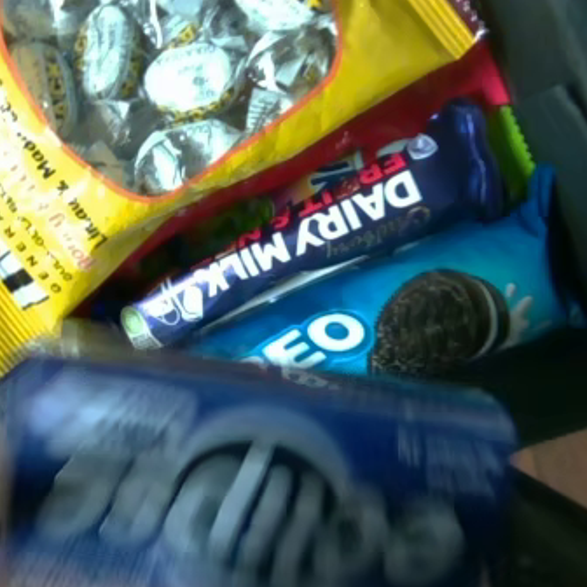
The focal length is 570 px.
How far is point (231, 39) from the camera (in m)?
0.14
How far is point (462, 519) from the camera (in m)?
0.07
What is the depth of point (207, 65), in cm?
13.7
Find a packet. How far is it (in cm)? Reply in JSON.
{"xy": [236, 491], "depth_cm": 7.5}
